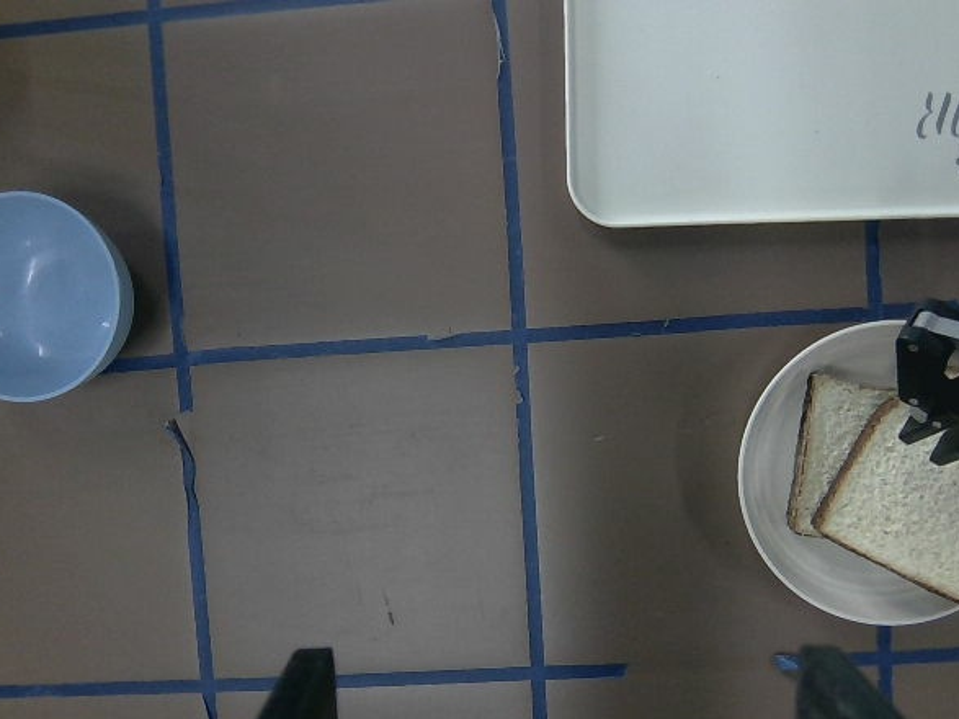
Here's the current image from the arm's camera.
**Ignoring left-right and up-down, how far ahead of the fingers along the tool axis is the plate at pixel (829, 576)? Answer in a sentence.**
It's 35.0 centimetres.

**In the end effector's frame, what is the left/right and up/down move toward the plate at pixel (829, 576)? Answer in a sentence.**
You'd move 21.3 centimetres to the right and 10.5 centimetres down.

